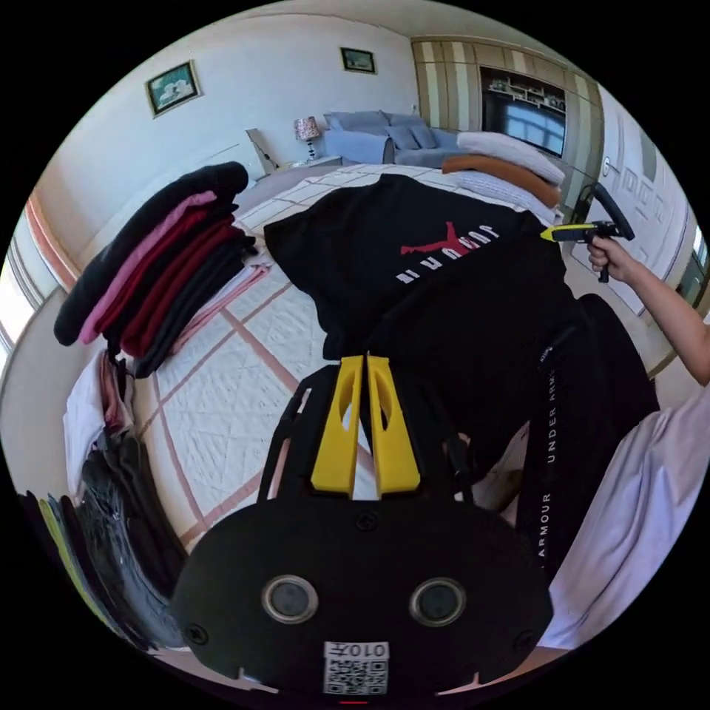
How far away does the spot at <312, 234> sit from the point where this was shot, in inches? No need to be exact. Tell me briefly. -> The estimated depth of the spot at <312, 234> from the camera is 13 in.
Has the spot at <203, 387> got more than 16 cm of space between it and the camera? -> yes
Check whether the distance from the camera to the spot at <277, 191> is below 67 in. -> yes
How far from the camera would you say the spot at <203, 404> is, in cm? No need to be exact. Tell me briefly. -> The camera sees the spot at <203, 404> at a depth of 22 cm.
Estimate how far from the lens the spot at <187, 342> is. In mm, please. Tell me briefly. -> Measured from the camera, the spot at <187, 342> is 298 mm away.
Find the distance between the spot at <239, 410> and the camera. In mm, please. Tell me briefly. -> Seen from the camera, the spot at <239, 410> lies at a depth of 211 mm.
